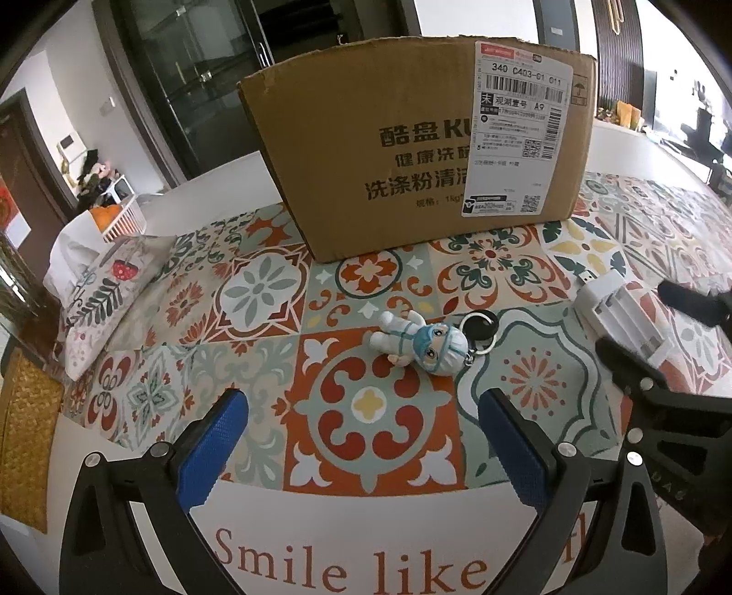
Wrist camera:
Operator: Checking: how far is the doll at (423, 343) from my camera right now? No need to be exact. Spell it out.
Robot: Thirteen centimetres
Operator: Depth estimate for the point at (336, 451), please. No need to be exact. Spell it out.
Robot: Thirteen centimetres
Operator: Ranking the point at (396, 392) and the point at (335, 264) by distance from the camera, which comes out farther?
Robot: The point at (335, 264)
